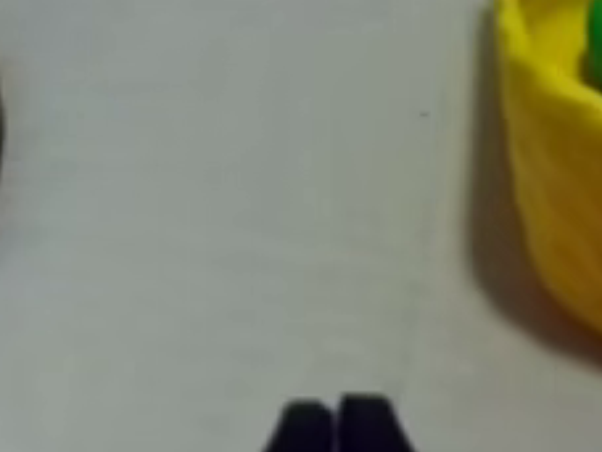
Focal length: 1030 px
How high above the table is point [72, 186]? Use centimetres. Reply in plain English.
Relative to the table, the height of point [72, 186] is 0.0 centimeters.
